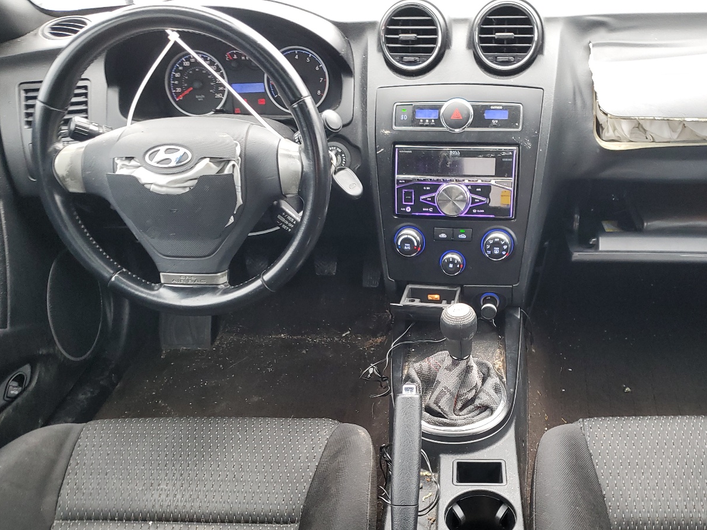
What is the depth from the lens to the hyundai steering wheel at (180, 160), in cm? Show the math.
Edge pixels: (184, 5), (184, 314)
Actual size across the line of sight ≈ 40.5 cm
Size in the image = 314 - 5 = 309 px
Focal length ≈ 710 px
Depth = focal length * actual size / size in the image = 710 * 40.5 / 309 = 93.1 cm
